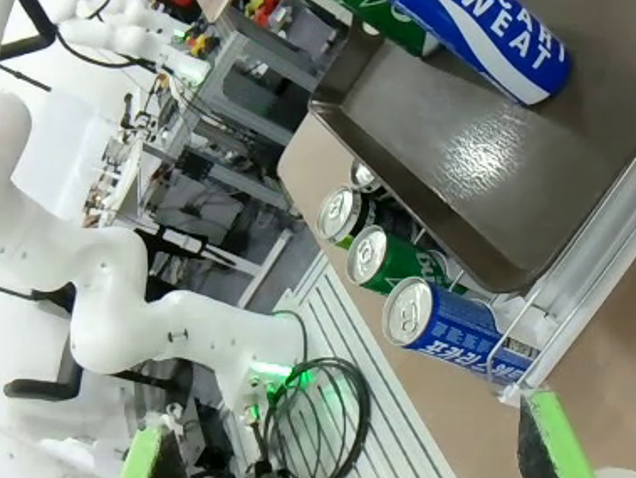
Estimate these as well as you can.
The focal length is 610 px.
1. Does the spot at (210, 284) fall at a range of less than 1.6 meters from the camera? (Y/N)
N
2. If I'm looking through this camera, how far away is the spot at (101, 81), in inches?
approx. 134.1 inches
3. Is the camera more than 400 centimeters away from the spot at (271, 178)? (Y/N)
N
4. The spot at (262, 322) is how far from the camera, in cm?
approx. 105.4 centimeters
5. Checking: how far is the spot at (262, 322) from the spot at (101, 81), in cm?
approx. 285.5 centimeters
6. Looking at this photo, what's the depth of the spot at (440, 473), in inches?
approx. 27.9 inches
